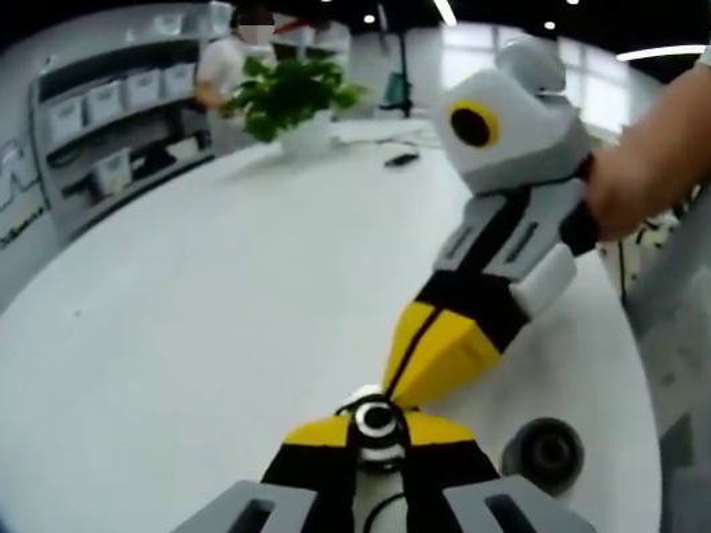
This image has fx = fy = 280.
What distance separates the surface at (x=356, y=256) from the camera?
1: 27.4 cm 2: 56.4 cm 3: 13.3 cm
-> 1
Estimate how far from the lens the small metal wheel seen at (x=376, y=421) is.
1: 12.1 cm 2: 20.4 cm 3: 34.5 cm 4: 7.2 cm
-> 1
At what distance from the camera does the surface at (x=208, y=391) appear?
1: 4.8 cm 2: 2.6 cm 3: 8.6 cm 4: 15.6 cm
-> 4
